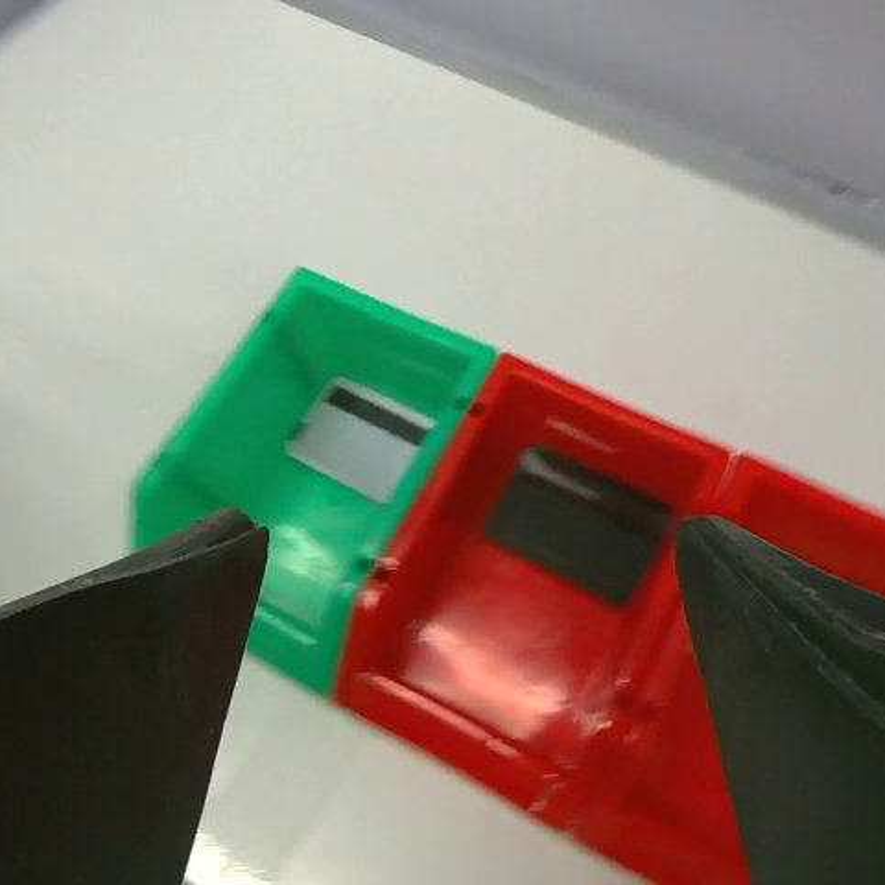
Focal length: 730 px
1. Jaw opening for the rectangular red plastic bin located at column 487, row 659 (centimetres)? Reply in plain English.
The width across the rectangular red plastic bin located at column 487, row 659 works out to 11.9 cm.
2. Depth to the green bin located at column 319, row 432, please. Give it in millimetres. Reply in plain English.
Looking through the camera, the green bin located at column 319, row 432 is about 418 mm away.
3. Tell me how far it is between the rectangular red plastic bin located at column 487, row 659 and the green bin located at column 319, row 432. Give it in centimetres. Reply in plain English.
The straight-line distance between the rectangular red plastic bin located at column 487, row 659 and the green bin located at column 319, row 432 is 15.9 cm.
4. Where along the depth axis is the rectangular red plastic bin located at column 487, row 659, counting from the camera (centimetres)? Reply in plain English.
Looking through the camera, the rectangular red plastic bin located at column 487, row 659 is about 36.5 cm away.
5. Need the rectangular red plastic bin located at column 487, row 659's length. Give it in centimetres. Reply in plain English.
Judging from the image, the rectangular red plastic bin located at column 487, row 659 is about 17.7 cm long.
